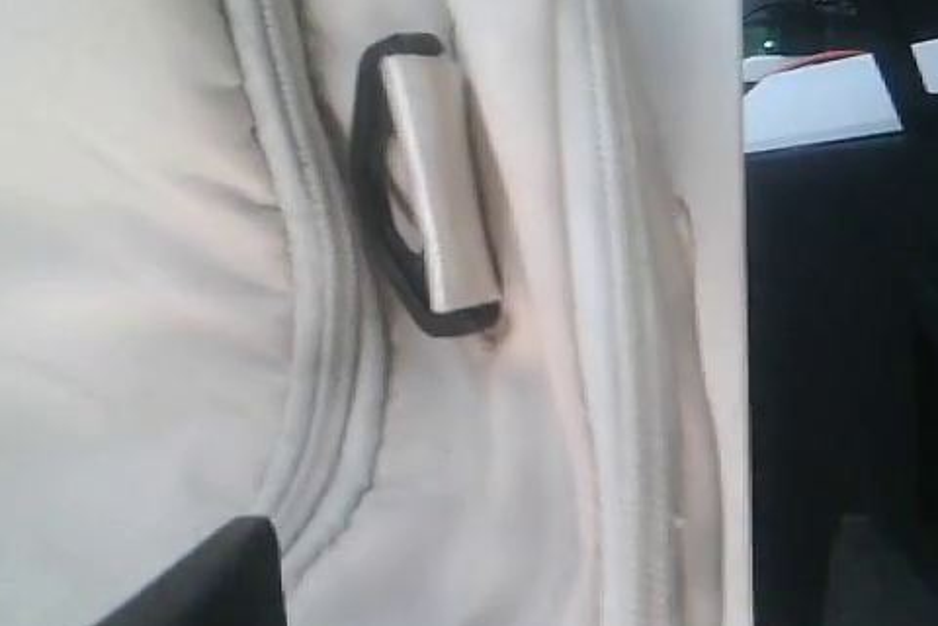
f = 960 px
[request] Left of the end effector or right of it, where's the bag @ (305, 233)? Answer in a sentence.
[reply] For alignment with the bag, the direction of travel is left.
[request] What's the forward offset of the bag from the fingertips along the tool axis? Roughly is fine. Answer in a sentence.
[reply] Counting only the direction the gripper points, the bag is ahead of the jaw tips by 62 millimeters.
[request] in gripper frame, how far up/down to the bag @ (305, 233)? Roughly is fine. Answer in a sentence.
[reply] The gripper's vertical error to the bag @ (305, 233), expressed in its own frame, is 28 millimeters up.
